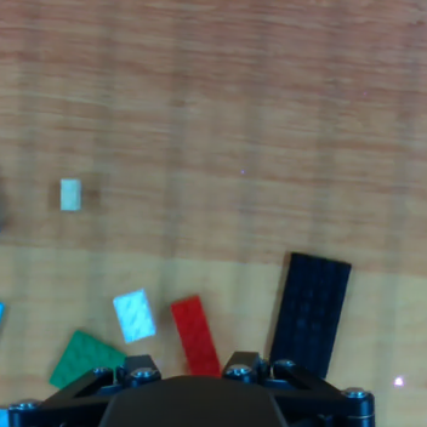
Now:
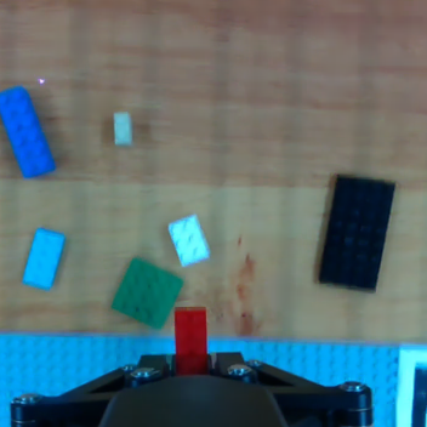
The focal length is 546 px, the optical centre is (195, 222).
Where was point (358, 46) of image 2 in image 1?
[318, 121]
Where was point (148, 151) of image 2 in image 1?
[97, 217]
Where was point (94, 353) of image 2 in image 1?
out of view
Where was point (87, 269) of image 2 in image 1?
[27, 339]
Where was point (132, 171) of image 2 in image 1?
[79, 238]
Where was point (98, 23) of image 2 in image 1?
[50, 83]
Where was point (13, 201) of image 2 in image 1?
out of view
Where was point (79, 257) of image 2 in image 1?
[18, 326]
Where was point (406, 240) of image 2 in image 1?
[361, 323]
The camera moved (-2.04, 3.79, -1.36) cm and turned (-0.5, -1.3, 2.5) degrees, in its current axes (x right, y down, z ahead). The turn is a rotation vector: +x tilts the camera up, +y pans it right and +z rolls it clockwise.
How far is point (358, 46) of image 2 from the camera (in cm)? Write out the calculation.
Same point in image 1: (318, 121)
Lens distortion: small
Corrected for the turn = (318, 121) rotated by (0.5, 1.3, -2.5) degrees = (327, 110)
Shift in y = 110 - 46 = 64 px
Pixels from centre = 110 - 222 = -112 px
Depth = (focal length × move down - pixels from centre × move ahead) / shift = (546 × 3.79 - (-112) × (-1.36)) / 64 = (2069.34 - 152.32) / 64 = 1917.02 / 64 = 30.0 cm
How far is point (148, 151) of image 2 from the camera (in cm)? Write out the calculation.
Same point in image 1: (97, 217)
Lens distortion: small
Corrected for the turn = (97, 217) rotated by (0.5, 1.3, -2.5) degrees = (109, 216)
Shift in y = 216 - 151 = 65 px
Pixels from centre = 216 - 222 = -6 px
Depth = (focal length × move down - pixels from centre × move ahead) / shift = (546 × 3.79 - (-6) × (-1.36)) / 65 = (2069.34 - 8.16) / 65 = 2061.18 / 65 = 31.7 cm
